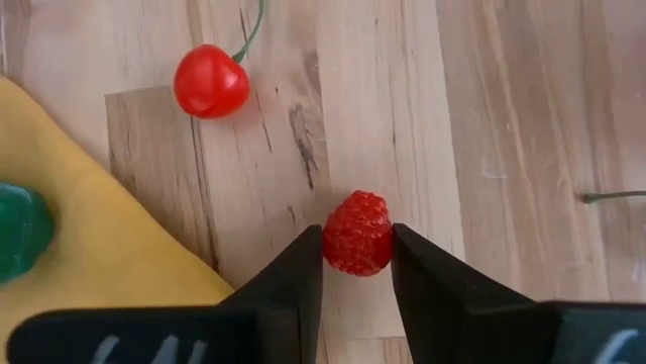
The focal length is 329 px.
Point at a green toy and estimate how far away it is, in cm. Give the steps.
Location: (20, 228)
Endpoints: (27, 188), (27, 271)
Apparent span = 271 - 188 = 83 px
Actual span ≈ 2.8 cm
Depth = focal length × actual span / apparent span = 329 × 2.8 / 83 = 11.1 cm
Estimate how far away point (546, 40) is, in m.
0.113
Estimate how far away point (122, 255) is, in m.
0.111
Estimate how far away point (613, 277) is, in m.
0.109
